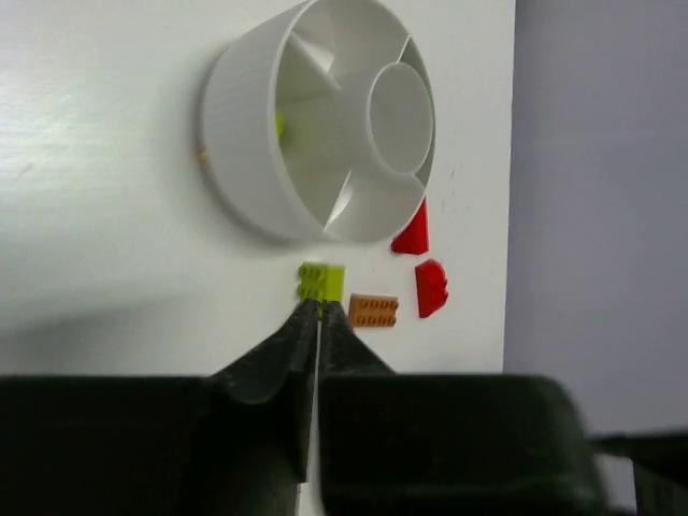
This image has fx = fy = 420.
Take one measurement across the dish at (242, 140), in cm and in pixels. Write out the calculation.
Actual size ≈ 14.2 cm
Edges: (200, 122), (433, 122)
Apparent size = 433 - 200 = 233 px
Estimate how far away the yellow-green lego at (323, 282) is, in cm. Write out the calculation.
Actual size ≈ 3.8 cm
Edges: (299, 281), (343, 283)
Apparent size = √((343 - 299)² + (283 - 281)²) = 44 px
Distance from the camera = focal length × actual size / apparent size = 420 × 3.8 / 44 = 36.3 cm
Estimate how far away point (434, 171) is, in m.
0.481
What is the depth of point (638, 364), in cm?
59.4
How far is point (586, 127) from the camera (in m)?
0.595
